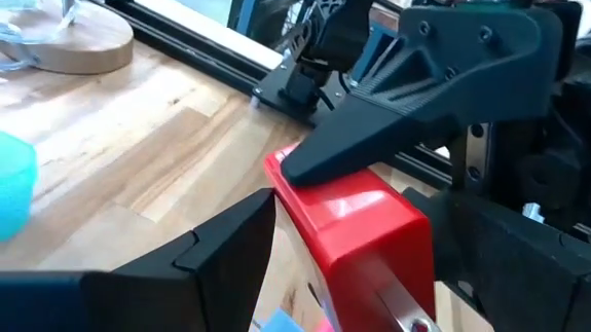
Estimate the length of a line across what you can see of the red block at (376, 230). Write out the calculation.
Actual size ≈ 2.6 cm
Endpoints: (312, 257), (421, 212)
Apparent size = √((421 − 312)² + (257 − 212)²) = 118 px
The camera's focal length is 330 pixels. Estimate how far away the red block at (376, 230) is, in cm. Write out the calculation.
Distance from the camera = focal length × actual size / apparent size = 330 × 2.6 / 118 = 7.3 cm
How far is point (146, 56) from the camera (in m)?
0.47
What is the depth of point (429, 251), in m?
0.08
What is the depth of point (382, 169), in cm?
50.2
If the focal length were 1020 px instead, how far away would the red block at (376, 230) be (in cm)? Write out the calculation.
Distance from the camera = focal length × actual size / apparent size = 1020 × 2.6 / 118 = 22.5 cm
